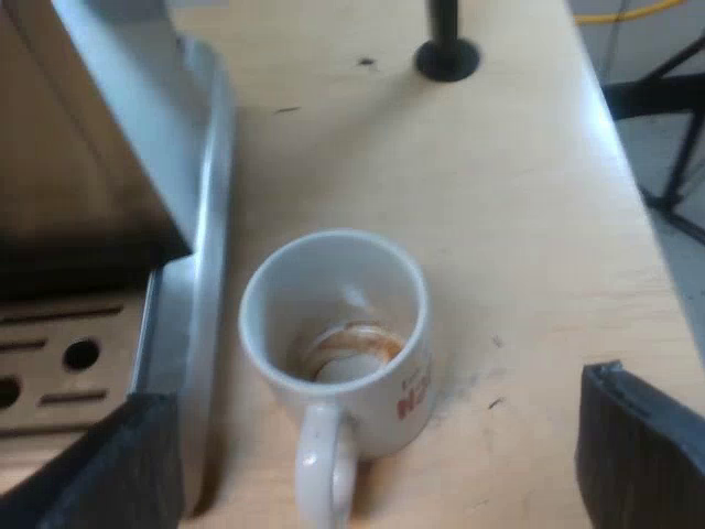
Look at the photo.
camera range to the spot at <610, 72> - 53.3 in.
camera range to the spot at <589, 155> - 17.6 in.
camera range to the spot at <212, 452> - 14.2 in.
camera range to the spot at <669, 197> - 52.0 in.
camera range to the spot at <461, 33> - 20.8 in.
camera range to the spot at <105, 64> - 10.9 in.
